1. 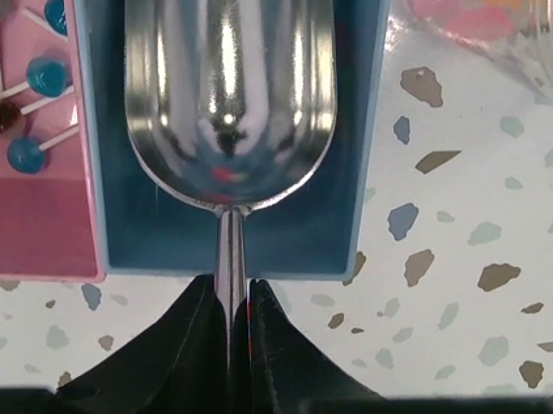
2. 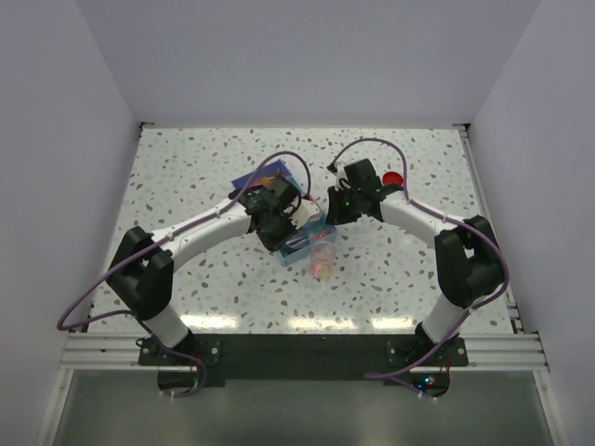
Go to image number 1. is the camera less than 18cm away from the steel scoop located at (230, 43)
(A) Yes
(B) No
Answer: A
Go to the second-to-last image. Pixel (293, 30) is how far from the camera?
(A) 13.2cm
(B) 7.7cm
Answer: A
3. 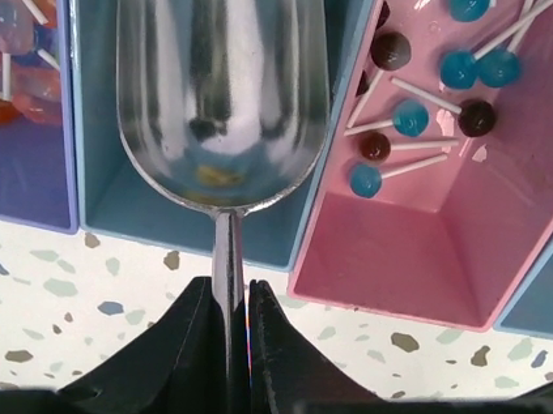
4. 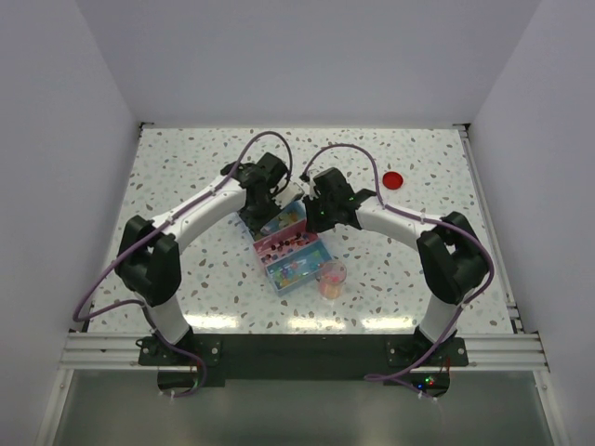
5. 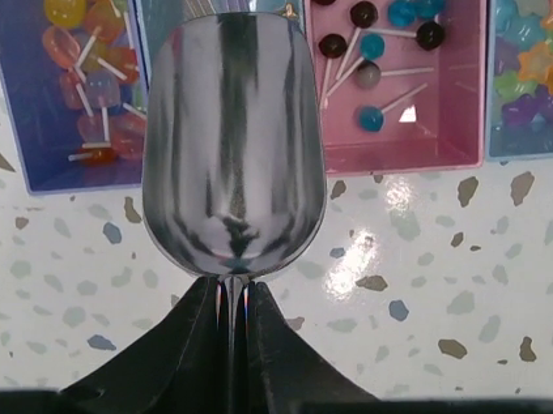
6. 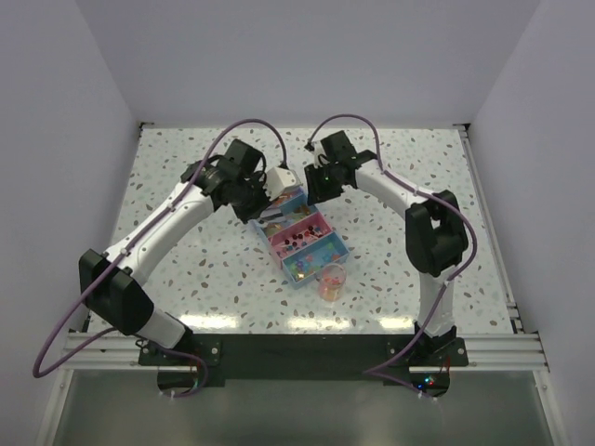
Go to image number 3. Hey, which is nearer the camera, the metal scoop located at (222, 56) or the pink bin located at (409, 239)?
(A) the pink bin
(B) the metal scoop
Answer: B
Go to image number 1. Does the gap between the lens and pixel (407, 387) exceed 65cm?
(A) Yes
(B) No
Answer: B
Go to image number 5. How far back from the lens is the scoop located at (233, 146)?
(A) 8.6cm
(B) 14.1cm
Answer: B
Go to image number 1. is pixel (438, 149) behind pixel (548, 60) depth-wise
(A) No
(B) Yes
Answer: B
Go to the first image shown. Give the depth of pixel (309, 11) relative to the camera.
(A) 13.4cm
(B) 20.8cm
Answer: A
